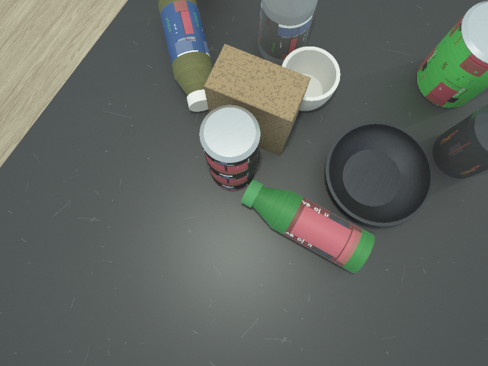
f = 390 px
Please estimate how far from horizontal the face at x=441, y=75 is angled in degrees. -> 90 deg
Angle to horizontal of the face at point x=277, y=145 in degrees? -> 90 deg
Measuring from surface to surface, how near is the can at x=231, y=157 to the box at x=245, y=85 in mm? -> 11 mm
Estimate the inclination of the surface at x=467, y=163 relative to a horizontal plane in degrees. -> 90 deg
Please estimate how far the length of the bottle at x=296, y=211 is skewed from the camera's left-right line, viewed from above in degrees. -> 29 deg
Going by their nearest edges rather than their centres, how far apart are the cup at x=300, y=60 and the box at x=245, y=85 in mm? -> 6 mm
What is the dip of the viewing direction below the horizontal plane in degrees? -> 78 deg
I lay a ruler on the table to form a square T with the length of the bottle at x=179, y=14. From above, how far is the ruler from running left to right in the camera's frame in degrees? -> 16 deg
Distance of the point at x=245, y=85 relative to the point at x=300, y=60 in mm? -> 130 mm
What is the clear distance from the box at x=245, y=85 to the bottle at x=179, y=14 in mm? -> 6 mm
